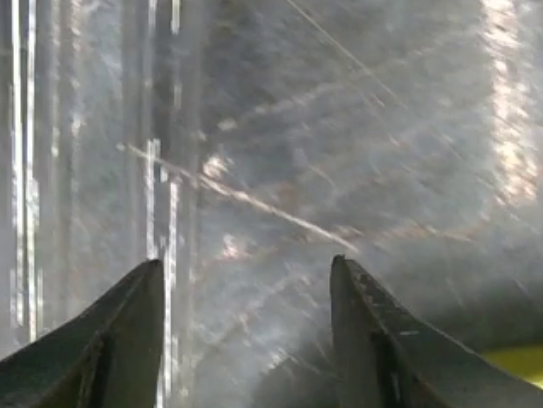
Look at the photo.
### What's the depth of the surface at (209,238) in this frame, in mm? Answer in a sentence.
The depth is 182 millimetres.

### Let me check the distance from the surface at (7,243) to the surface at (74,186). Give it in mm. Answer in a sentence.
That's roughly 28 millimetres.

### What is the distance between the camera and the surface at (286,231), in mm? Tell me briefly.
Close to 181 millimetres.

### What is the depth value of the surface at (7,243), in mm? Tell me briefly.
Somewhere near 183 millimetres.

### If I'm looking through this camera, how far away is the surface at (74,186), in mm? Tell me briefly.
175 millimetres, roughly.

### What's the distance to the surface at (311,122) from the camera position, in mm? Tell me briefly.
About 166 millimetres.

